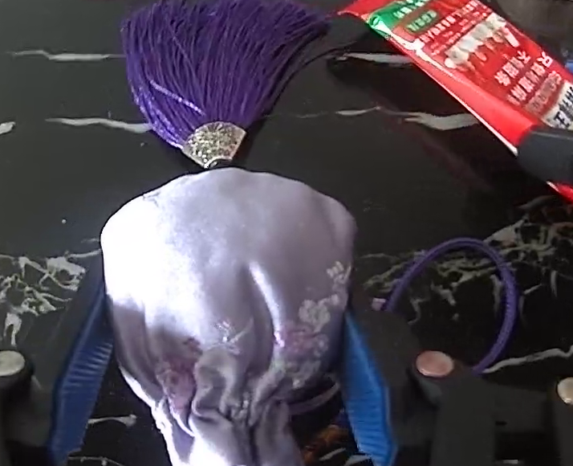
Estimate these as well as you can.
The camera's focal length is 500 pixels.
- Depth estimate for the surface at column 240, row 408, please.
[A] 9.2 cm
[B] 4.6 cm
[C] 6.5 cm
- [A] 9.2 cm
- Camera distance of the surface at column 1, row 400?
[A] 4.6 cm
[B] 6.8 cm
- [B] 6.8 cm
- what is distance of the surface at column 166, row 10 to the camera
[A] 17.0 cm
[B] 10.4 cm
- [A] 17.0 cm
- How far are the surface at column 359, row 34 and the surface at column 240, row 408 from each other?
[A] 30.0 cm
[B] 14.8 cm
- [B] 14.8 cm
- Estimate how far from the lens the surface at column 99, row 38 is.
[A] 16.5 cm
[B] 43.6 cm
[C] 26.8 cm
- [A] 16.5 cm
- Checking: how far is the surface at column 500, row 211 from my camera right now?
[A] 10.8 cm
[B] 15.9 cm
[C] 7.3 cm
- [B] 15.9 cm
